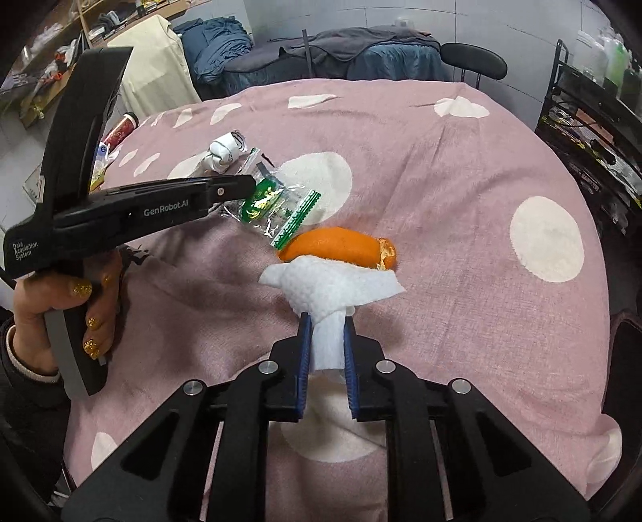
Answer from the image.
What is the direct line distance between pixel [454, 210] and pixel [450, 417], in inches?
around 5.6 inches
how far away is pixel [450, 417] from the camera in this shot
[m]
around 0.055 meters
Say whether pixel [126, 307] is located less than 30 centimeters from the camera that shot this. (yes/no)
yes
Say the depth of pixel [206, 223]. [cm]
around 18.8 centimeters
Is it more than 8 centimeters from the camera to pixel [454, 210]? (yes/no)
yes
